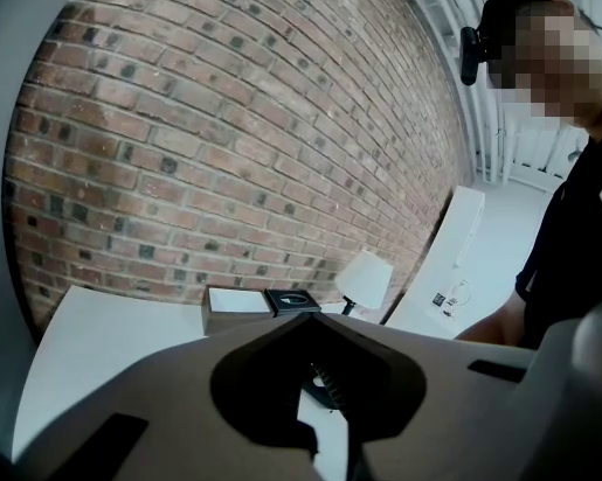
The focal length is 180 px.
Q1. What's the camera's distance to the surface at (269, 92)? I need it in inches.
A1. 14.7 inches.

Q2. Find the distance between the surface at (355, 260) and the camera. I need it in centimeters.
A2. 68.3 centimeters.

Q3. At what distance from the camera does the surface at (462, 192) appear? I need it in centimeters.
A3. 120.0 centimeters.

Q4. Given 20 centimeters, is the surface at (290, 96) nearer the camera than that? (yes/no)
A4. No.

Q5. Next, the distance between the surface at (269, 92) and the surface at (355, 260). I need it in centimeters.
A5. 64.9 centimeters.

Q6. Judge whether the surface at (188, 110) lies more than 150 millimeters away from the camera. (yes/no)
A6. Yes.

